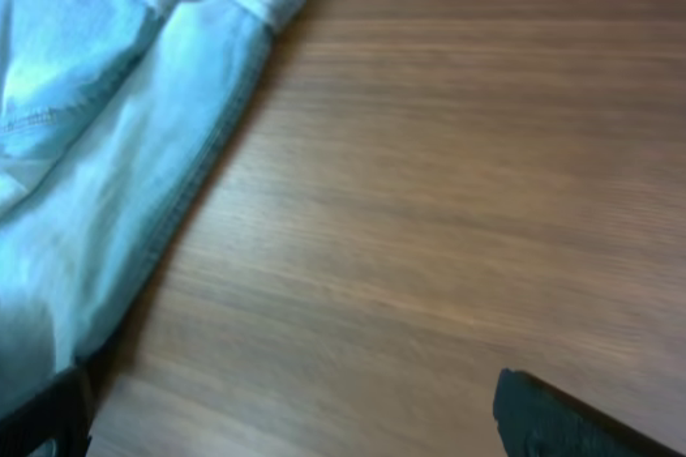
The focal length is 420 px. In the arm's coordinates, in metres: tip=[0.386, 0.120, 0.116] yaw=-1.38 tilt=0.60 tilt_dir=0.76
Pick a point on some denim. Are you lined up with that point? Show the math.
Denim: pixel (67, 102)
Spot straight below the gripper: (391, 318)
Error right in the image ≈ -0.212 m
Error up in the image ≈ 0.136 m
Image right, in the arm's axes = (cos(yaw), sin(yaw)) = (cos(-1.38), sin(-1.38)) = (0.190, -0.982)
Image up, in the arm's axes = (-sin(yaw), cos(yaw)) = (0.982, 0.190)
Move = error right × image right + error up × image up = -0.212 × (0.190, -0.982) + 0.136 × (0.982, 0.190) = (0.093, 0.234) m
New position = tip + move = (0.386, 0.120) + (0.093, 0.234) = (0.479, 0.354) m
Distance to move = √(0.093² + 0.234²) = 0.252 m
Lined up (within 0.02 m)? 0.252 ≥ 0.02, so no
